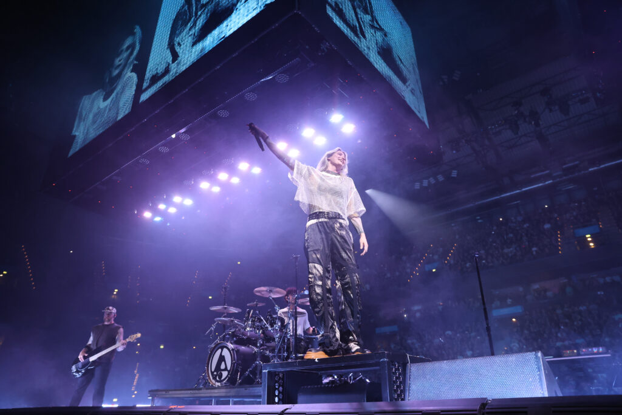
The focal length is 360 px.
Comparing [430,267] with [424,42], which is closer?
[424,42]

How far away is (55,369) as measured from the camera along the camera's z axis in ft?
27.9

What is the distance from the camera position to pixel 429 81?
891 centimetres

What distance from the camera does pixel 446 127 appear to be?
11.5 meters

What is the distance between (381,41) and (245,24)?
1.96 metres

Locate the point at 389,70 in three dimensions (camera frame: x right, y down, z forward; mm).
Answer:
(1088, -1913, 5070)

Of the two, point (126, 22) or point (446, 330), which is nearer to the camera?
point (126, 22)

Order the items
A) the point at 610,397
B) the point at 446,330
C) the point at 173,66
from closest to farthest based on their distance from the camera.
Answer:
1. the point at 610,397
2. the point at 173,66
3. the point at 446,330

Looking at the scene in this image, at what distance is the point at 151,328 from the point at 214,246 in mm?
3050

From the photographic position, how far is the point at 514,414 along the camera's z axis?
3.58ft

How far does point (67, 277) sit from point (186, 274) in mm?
3453

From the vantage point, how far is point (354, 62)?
4430mm

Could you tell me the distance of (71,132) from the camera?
289 inches

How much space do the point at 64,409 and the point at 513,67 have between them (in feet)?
35.4

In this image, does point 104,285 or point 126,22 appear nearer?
point 126,22

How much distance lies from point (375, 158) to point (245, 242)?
6.24 metres

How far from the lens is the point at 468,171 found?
13219 mm

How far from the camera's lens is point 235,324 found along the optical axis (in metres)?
7.41

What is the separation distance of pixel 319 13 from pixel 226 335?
18.9 ft

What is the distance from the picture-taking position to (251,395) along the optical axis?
406 centimetres

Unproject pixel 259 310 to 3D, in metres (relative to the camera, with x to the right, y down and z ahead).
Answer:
(-1.78, 3.59, 12.65)

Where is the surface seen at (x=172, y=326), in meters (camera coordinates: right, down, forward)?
(-4.36, 3.74, 11.42)

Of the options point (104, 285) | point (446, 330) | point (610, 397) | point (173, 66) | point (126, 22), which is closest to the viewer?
point (610, 397)
